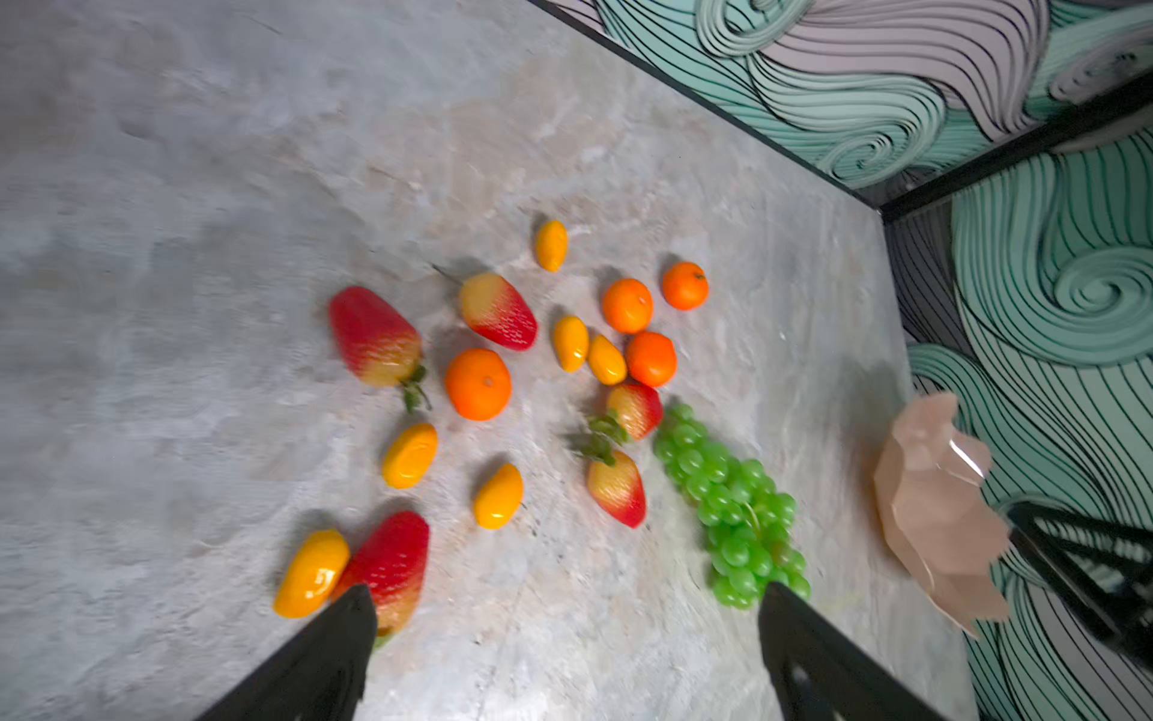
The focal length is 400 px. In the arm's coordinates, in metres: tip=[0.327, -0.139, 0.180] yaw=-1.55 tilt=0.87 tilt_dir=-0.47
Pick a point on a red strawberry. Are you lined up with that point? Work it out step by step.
Red strawberry: pixel (494, 309)
Where the gripper would land if it went straight down: (430, 533)
Offset right in the picture ≈ 0.027 m
Offset up in the picture ≈ 0.127 m
Picture right, in the arm's axes = (cos(yaw), sin(yaw)) = (cos(-1.55), sin(-1.55)) = (0.021, -1.000)
Picture up, in the arm's axes = (-sin(yaw), cos(yaw)) = (1.000, 0.021)
Move = offset right * picture right + offset up * picture up = 0.027 * (0.021, -1.000) + 0.127 * (1.000, 0.021) = (0.128, -0.024) m
Goal = tip + move = (0.327, -0.139) + (0.128, -0.024) = (0.455, -0.163) m
Length of the move = sqrt(0.128^2 + (-0.024)^2) = 0.130 m
Lined up (within 0.02 m)? 0.130 >= 0.02, so no
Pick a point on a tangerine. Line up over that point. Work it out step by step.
Tangerine: pixel (478, 384)
Where the gripper would land if it went straight down: (430, 533)
Offset right in the picture ≈ 0.019 m
Offset up in the picture ≈ 0.080 m
Picture right, in the arm's axes = (cos(yaw), sin(yaw)) = (cos(-1.55), sin(-1.55)) = (0.021, -1.000)
Picture up, in the arm's axes = (-sin(yaw), cos(yaw)) = (1.000, 0.021)
Move = offset right * picture right + offset up * picture up = 0.019 * (0.021, -1.000) + 0.080 * (1.000, 0.021) = (0.080, -0.017) m
Goal = tip + move = (0.327, -0.139) + (0.080, -0.017) = (0.407, -0.156) m
Length of the move = sqrt(0.080^2 + (-0.017)^2) = 0.082 m
Lined up already (within 0.02 m)? 0.082 >= 0.02, so no
